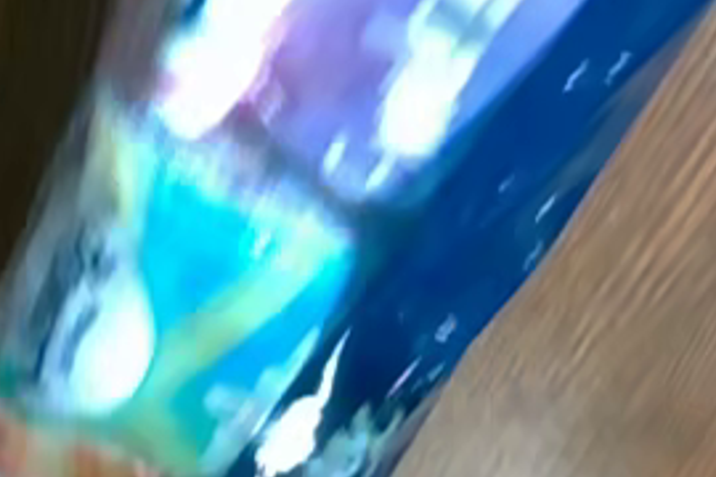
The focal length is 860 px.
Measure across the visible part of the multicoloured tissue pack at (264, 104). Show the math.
Actual size ≈ 5.8 cm
Edges: (116, 0), (517, 283)
Apparent size = √((517 - 116)² + (283 - 0)²) = 491 px
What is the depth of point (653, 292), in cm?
17.3
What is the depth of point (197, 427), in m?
0.11
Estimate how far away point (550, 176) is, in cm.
9.5
